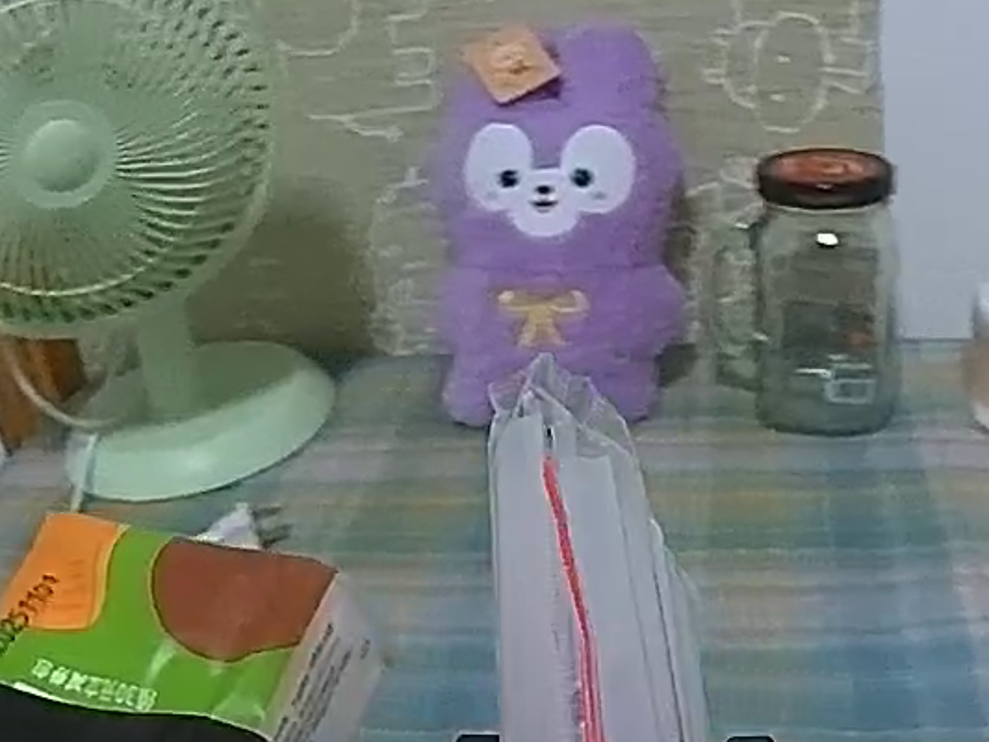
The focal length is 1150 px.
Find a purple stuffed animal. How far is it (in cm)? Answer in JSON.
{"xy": [561, 182], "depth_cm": 59.1}
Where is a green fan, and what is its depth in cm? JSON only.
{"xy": [65, 99], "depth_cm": 46.2}
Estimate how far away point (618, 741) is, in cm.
11.0
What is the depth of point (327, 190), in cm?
68.9
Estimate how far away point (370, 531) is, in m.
0.561
